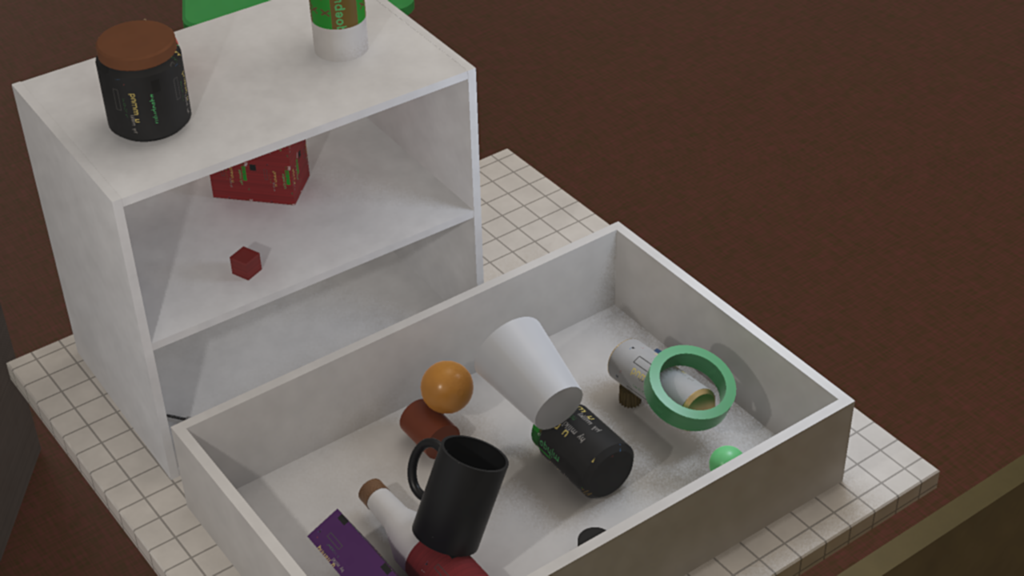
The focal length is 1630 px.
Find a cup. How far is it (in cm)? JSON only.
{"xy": [529, 372], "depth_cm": 173.7}
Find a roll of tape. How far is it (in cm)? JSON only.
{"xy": [678, 411], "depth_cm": 175.4}
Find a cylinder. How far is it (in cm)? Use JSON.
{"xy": [426, 425], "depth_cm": 181.1}
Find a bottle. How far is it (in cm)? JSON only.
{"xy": [405, 538], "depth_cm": 166.6}
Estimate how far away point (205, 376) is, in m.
1.937
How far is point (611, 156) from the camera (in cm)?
349.6
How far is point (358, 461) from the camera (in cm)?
183.0
